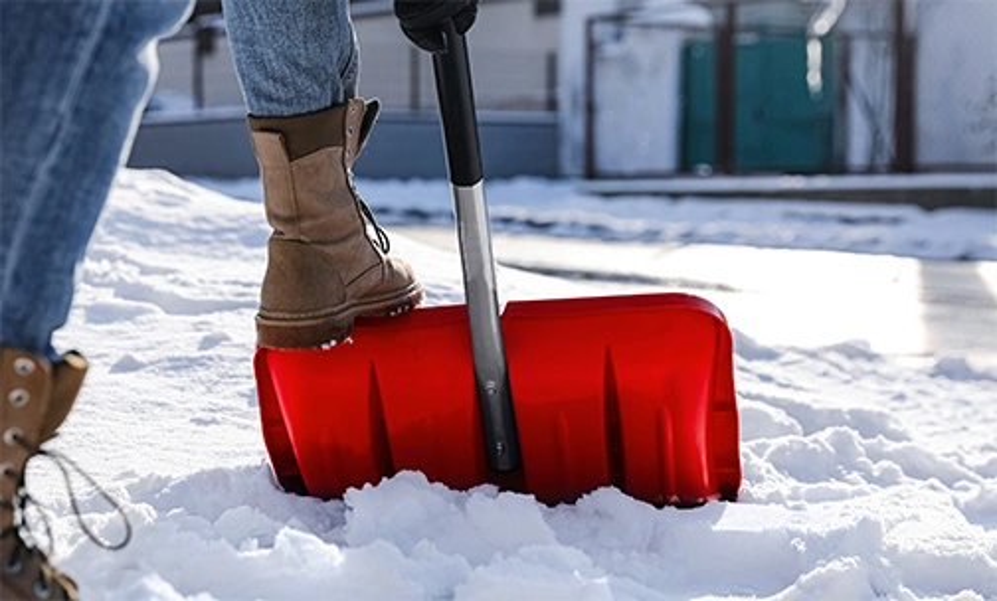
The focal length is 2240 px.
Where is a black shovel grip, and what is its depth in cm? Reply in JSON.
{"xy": [457, 109], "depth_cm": 233.0}
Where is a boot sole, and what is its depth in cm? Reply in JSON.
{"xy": [333, 321], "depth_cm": 238.1}
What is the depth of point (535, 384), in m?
2.41
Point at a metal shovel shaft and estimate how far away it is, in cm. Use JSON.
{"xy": [477, 252], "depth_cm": 236.0}
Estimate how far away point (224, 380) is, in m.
2.97
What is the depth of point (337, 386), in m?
2.43
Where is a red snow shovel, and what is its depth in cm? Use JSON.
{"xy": [509, 378], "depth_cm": 240.8}
